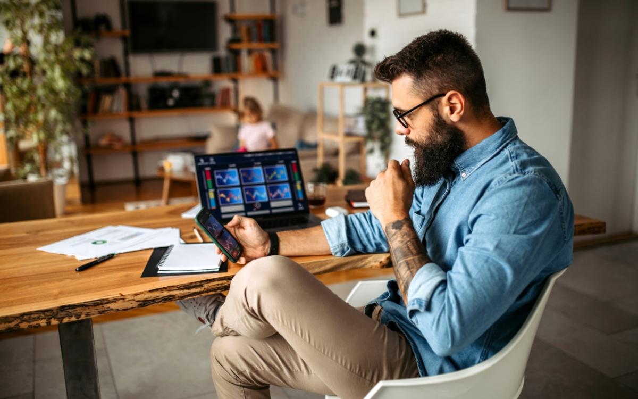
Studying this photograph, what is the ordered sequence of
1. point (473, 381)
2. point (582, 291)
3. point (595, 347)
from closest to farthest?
1. point (473, 381)
2. point (595, 347)
3. point (582, 291)

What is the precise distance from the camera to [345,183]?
479 centimetres

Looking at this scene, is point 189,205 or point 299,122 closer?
point 189,205

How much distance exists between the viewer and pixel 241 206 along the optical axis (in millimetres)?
1875

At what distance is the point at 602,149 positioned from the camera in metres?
3.95

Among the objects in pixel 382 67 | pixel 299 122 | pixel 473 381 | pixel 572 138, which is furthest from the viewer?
pixel 299 122

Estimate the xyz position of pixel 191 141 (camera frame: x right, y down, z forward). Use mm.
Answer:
(-1670, -764, 7180)

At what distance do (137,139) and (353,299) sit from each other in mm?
6114

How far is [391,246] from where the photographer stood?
4.24ft

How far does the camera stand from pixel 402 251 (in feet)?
4.10

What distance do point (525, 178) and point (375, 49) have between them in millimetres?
3750

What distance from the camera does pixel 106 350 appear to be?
257cm

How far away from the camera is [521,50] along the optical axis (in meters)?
3.49

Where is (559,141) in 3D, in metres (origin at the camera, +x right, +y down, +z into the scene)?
(1.62, -0.39, 3.68)

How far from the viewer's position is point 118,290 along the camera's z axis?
129 centimetres

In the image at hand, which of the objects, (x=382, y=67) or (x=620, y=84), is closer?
(x=382, y=67)

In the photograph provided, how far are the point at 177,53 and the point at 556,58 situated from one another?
5.03 m

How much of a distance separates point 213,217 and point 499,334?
2.53ft

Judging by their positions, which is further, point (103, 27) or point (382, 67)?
point (103, 27)

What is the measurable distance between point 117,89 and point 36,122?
174 centimetres

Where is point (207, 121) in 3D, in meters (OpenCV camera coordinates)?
(-1.53, -1.08, 7.52)

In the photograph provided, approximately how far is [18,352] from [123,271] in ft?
5.03

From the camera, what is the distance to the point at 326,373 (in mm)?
1246
